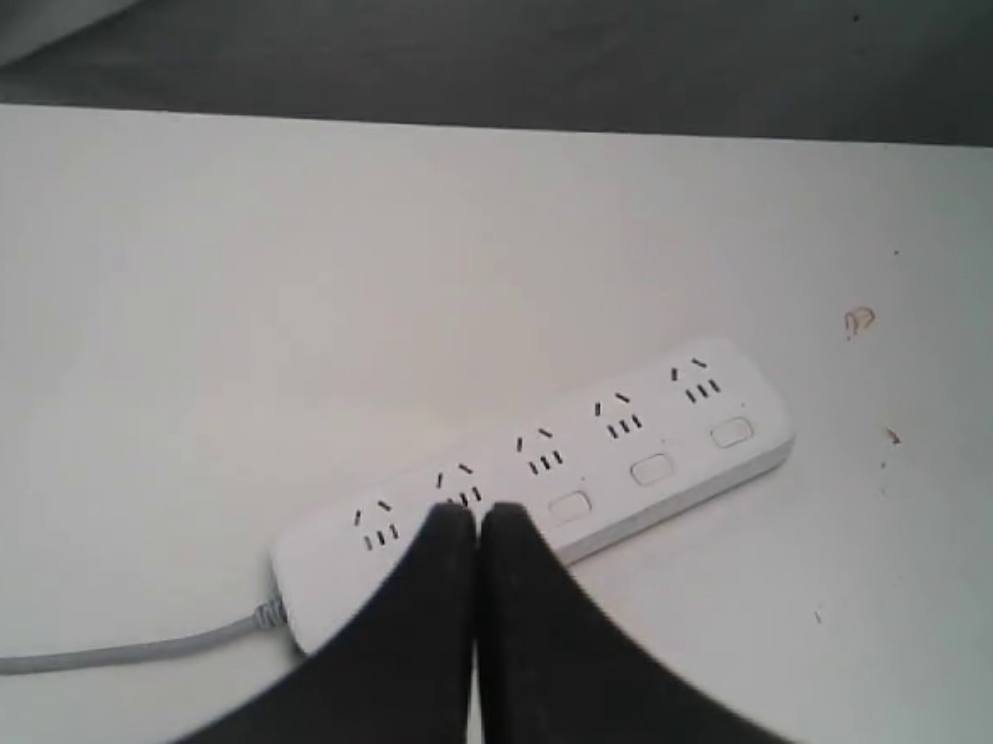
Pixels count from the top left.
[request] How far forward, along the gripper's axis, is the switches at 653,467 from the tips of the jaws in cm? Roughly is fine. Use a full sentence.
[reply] Along the gripper's pointing direction, the switches at 653,467 lie ahead of the fingertips by 25 centimetres.
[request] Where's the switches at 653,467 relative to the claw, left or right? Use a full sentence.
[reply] Relative to the end effector, the switches at 653,467 falls on the right.
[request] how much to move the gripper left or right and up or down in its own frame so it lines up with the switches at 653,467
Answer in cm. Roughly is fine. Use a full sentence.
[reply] To line the gripper up with the switches at 653,467 in its own frame, it should move 9 centimetres right and 11 centimetres down.
